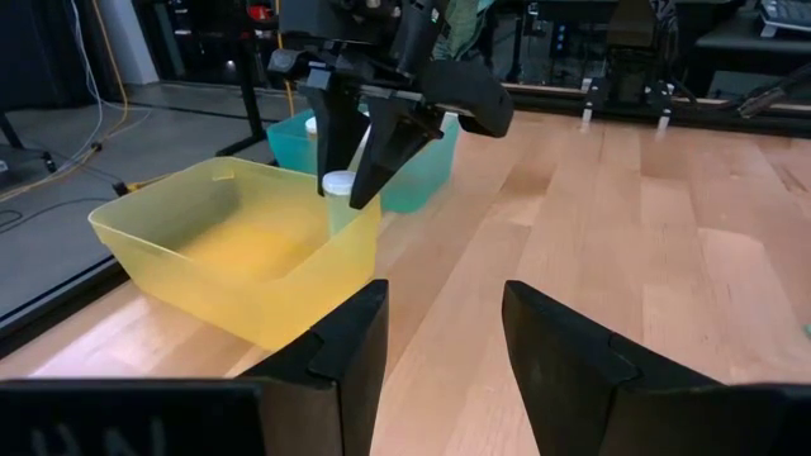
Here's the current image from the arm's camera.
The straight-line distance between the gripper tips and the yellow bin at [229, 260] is 29.2 centimetres.
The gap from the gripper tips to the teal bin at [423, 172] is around 30.3 centimetres.
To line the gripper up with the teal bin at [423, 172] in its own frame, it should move 0.3 centimetres to the right and 2.8 centimetres down.
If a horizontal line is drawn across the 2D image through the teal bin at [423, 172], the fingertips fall below it.
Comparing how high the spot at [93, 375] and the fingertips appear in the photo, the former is lower.
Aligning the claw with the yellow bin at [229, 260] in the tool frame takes 16.5 centimetres to the left and 8.7 centimetres down.
